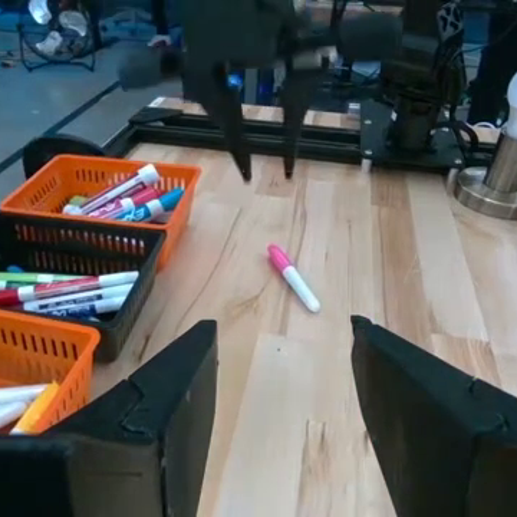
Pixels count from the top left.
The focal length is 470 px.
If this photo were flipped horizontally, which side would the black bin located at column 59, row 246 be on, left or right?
right
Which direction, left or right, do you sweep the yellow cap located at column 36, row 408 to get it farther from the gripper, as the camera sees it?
left
